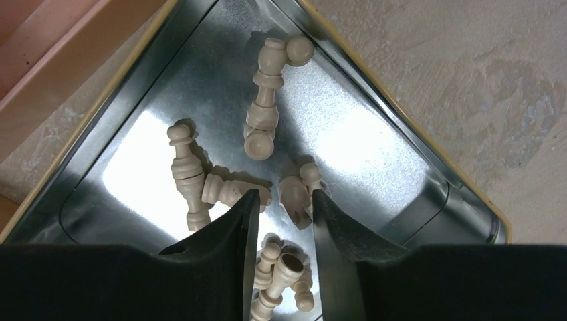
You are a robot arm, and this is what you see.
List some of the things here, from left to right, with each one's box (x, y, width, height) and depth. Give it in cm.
1. metal tray: [5, 0, 504, 320]; 16.8 cm
2. beige chess piece: [167, 124, 44, 107]; 15.2 cm
3. beige chess piece: [201, 173, 71, 39]; 15.6 cm
4. beige chess piece: [245, 38, 43, 122]; 14.4 cm
5. beige chess piece: [251, 253, 53, 68]; 17.8 cm
6. beige chess piece: [278, 176, 34, 54]; 16.2 cm
7. beige chess piece: [286, 35, 28, 32]; 12.6 cm
8. beige chess piece: [290, 267, 24, 45]; 18.0 cm
9. beige chess piece: [300, 163, 22, 32]; 16.3 cm

